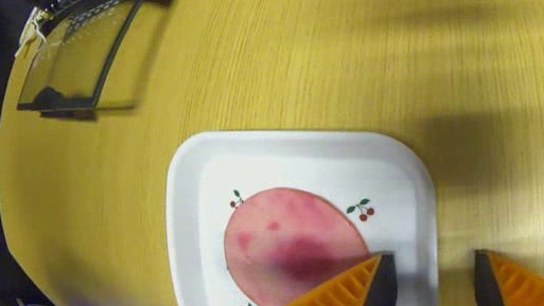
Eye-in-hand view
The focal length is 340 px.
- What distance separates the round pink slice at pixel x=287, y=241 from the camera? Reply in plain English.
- The round pink slice at pixel x=287, y=241 has a depth from the camera of 18.9 cm.
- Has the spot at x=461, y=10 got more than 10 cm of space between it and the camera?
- yes
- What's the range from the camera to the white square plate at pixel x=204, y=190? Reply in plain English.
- The white square plate at pixel x=204, y=190 lies at roughly 22.6 cm from the camera.
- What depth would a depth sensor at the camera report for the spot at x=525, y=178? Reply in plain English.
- The spot at x=525, y=178 has a depth from the camera of 12.8 cm.
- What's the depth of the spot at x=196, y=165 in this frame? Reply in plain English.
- In camera coordinates, the spot at x=196, y=165 has a depth of 22.7 cm.
